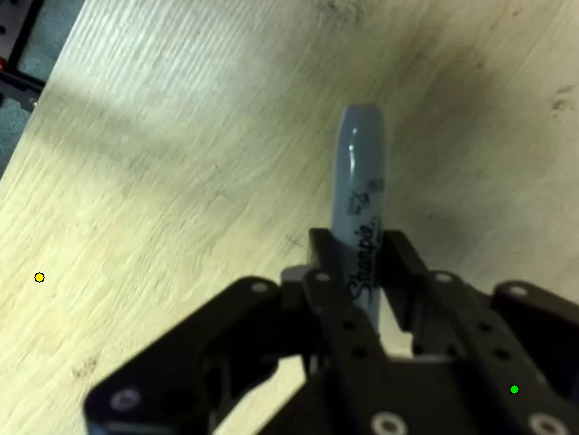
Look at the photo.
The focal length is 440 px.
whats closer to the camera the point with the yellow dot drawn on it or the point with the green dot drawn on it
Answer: the point with the green dot drawn on it
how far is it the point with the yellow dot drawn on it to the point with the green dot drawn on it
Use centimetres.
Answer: 33.9 cm
